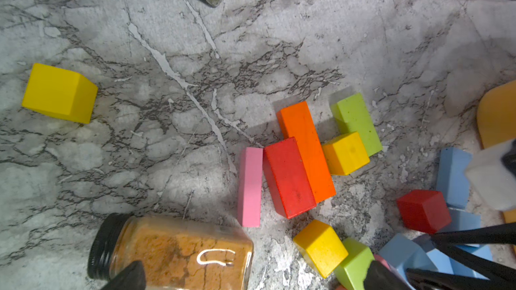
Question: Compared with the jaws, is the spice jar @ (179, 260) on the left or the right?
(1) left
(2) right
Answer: 1

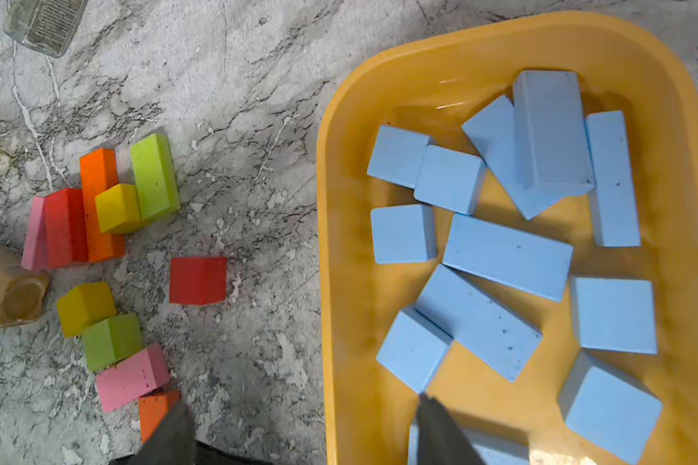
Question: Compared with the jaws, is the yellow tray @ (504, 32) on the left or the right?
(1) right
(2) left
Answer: 1

